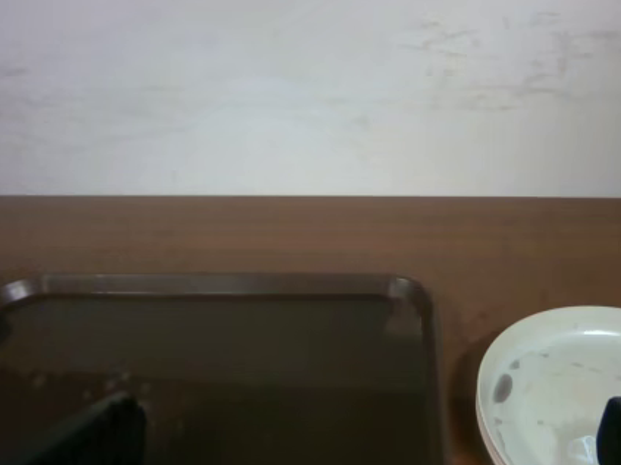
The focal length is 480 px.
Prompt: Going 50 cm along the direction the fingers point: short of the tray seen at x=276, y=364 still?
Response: No.

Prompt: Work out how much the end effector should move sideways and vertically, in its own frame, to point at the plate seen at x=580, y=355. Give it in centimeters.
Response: Right by 14.6 cm; down by 13.7 cm.

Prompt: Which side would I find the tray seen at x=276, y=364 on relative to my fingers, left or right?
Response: Left.

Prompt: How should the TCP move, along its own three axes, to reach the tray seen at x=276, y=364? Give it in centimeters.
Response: Left by 7.0 cm; down by 15.7 cm; forward by 21.3 cm.

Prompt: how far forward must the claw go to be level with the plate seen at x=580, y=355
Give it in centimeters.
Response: 19.8 cm.

